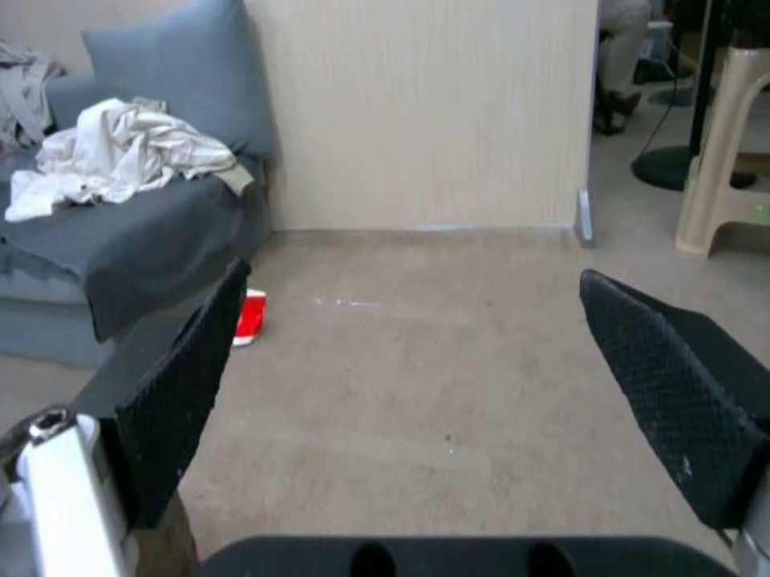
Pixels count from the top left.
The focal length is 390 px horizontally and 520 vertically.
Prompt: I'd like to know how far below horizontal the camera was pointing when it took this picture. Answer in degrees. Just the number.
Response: 27

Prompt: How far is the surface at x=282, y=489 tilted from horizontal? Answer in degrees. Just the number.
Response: 0

